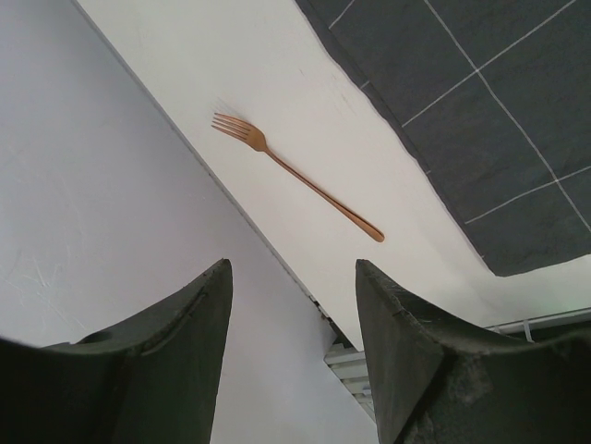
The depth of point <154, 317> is 8.7 cm.
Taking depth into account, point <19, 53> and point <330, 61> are 37.7 cm apart.
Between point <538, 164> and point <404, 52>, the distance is 12.5 cm.
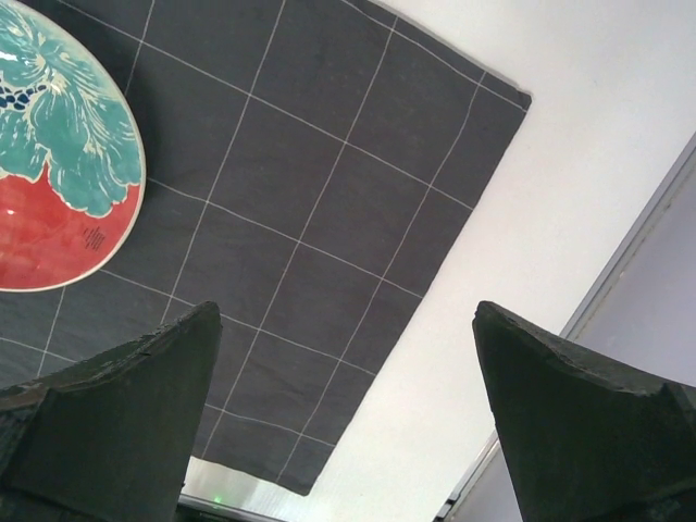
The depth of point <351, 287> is 40.9 cm.
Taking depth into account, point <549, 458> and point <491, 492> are 49.6 cm apart.
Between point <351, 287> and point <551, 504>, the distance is 31.9 cm.
